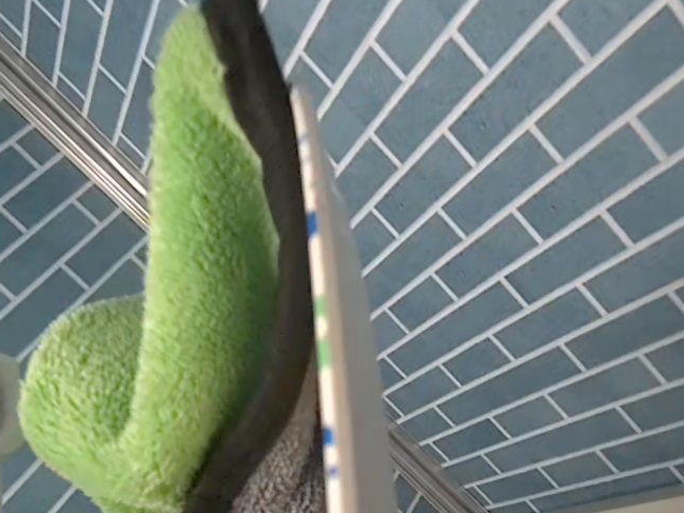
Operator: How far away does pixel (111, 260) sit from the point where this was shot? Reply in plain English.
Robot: The z-distance from the camera to pixel (111, 260) is 816 millimetres.
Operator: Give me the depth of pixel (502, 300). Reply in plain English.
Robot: The camera sees pixel (502, 300) at a depth of 654 millimetres.
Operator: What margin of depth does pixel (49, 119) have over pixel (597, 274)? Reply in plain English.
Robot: Measured from the camera, pixel (49, 119) sits behind pixel (597, 274) by 250 millimetres.
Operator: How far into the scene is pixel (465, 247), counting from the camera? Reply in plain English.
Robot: The range from the camera to pixel (465, 247) is 639 millimetres.
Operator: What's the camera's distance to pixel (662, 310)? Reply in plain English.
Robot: As far as I can tell, pixel (662, 310) is 562 millimetres from the camera.
